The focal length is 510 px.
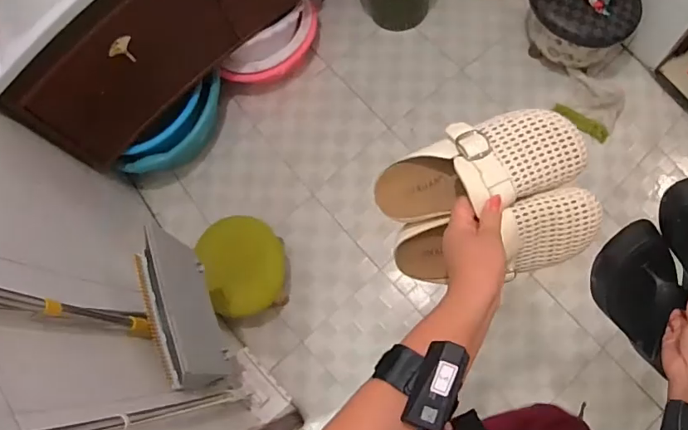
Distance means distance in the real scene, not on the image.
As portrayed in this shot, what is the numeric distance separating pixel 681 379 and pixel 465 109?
118.3 cm

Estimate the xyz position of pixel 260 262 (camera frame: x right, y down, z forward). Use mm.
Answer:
(-232, 128, 1397)

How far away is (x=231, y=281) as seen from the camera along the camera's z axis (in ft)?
4.594

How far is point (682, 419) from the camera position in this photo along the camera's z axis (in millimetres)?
352

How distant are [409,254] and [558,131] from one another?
8.68 inches

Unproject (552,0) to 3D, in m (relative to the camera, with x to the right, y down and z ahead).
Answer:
(0.531, -0.575, 1.190)

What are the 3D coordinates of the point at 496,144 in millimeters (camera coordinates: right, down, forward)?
(160, -75, 522)

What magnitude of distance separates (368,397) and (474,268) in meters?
0.152

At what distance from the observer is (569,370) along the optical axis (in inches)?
48.67

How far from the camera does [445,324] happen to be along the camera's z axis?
1.430 feet

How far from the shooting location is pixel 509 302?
1.358 meters

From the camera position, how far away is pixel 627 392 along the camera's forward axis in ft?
3.714

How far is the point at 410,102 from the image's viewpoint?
153.0 centimetres

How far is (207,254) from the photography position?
1.415m

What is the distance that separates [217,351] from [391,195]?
0.559 meters

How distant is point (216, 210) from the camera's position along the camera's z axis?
156.7 centimetres
